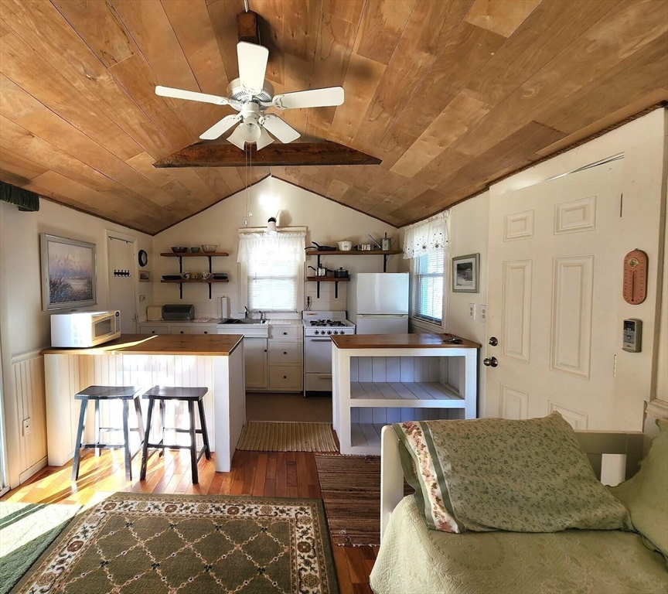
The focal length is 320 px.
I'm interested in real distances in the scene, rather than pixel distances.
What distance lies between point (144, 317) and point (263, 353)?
1.70 m

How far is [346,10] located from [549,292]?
169 centimetres

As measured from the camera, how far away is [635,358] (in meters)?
1.35

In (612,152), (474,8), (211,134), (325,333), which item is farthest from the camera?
(325,333)

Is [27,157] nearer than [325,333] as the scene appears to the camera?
Yes

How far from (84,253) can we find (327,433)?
9.30ft

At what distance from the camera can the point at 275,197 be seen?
4445 millimetres

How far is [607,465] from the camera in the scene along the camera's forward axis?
1516 mm

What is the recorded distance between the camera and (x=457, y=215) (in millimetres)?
2887

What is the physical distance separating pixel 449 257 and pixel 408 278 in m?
0.77

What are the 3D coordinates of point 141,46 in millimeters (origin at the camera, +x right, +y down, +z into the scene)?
(-951, -1233, 1577)

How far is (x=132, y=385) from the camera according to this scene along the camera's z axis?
258 cm

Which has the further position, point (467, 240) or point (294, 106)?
point (467, 240)

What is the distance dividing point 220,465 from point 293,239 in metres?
2.94

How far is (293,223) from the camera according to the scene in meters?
4.47

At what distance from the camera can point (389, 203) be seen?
12.0 feet

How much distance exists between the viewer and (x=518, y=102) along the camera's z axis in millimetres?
1527

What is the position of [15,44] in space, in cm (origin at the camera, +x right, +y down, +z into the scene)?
(-134, -106, 135)

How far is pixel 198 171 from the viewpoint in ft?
10.7

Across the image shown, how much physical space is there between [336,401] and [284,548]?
1312 mm

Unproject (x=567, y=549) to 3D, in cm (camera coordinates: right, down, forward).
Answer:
(70, 76, 96)

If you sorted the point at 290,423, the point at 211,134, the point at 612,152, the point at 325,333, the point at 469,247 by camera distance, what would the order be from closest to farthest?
the point at 612,152 → the point at 211,134 → the point at 469,247 → the point at 290,423 → the point at 325,333

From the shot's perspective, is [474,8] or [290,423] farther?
[290,423]
